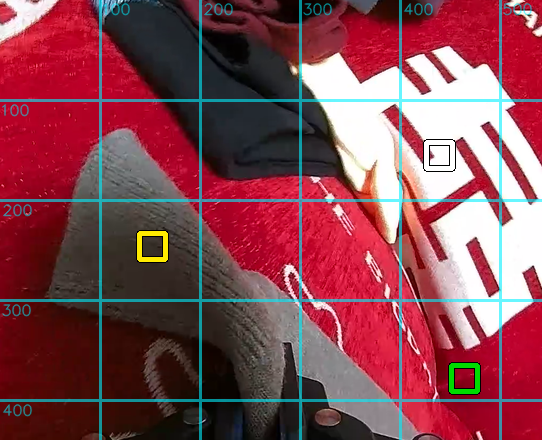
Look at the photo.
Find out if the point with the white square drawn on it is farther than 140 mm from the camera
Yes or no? Yes.
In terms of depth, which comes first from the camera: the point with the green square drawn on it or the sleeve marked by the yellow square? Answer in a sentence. Pretty sure it's the sleeve marked by the yellow square.
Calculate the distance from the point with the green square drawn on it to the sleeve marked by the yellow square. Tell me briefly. 448 mm
